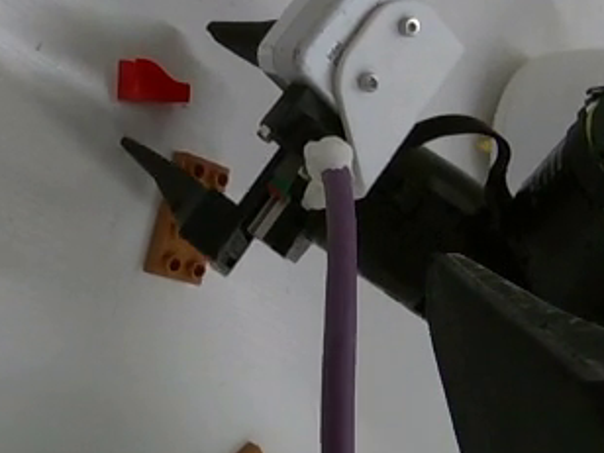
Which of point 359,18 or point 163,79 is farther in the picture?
point 163,79

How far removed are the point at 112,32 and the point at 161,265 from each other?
0.115 meters

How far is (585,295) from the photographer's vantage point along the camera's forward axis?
0.818ft

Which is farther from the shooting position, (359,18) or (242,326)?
(242,326)

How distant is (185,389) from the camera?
41.0 centimetres

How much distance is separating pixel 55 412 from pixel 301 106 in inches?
8.61

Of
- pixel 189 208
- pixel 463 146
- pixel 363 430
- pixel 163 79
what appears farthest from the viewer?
pixel 463 146

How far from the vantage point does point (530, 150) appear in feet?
1.785

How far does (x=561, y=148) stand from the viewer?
23.9 centimetres

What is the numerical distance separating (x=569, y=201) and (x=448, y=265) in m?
0.105

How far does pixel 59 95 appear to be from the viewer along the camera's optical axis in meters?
0.335

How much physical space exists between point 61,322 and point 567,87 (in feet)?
1.232

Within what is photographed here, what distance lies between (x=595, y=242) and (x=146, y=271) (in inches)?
8.64

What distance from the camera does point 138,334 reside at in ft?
1.256

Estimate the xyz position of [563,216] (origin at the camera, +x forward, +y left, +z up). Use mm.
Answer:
(237, -77, 3)

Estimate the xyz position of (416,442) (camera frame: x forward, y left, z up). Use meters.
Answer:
(0.575, -0.082, -0.156)

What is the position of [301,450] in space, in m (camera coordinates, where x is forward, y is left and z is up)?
(0.484, 0.002, -0.138)

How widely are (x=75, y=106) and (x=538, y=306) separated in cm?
27.3

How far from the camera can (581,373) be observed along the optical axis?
0.091 meters

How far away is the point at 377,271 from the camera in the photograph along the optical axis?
0.962 feet

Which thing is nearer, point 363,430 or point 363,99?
point 363,99

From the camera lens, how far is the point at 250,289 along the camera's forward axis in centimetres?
43.5

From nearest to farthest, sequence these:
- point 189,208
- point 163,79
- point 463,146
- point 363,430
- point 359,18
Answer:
point 359,18, point 189,208, point 163,79, point 363,430, point 463,146
